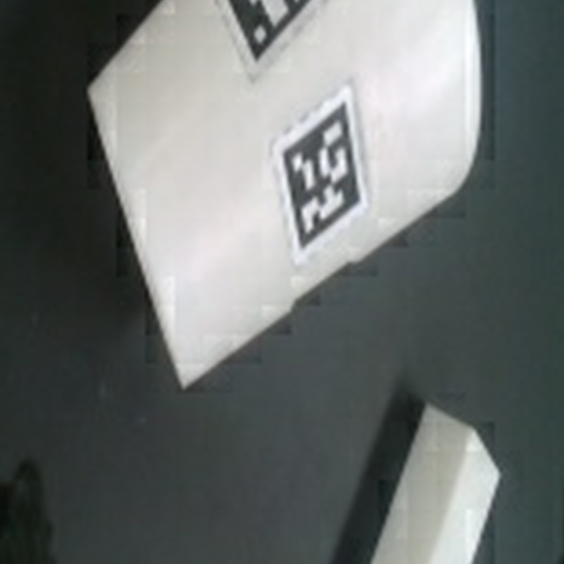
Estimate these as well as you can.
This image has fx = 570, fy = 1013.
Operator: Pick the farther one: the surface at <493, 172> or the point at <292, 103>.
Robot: the surface at <493, 172>
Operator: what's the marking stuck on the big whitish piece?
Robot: Black-and-white fiducial-style square tags
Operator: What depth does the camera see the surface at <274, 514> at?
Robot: 24.2 centimetres
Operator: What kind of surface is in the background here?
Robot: A plain dark grey surface
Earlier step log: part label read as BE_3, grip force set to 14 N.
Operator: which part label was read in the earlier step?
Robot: The part label read earlier was BE_3.
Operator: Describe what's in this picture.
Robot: A blurry view of a large whitish piece with black-and-white square markers on it, plus a smaller pale block-like piece at lower right, against a dark grey surface.
